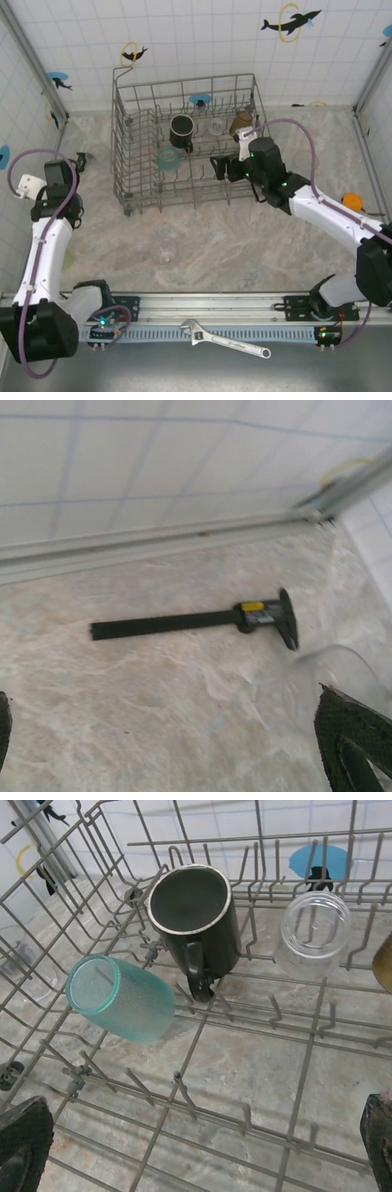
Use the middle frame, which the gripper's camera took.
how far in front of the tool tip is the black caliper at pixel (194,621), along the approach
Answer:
8.2 inches forward.
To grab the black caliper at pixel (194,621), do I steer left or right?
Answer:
right
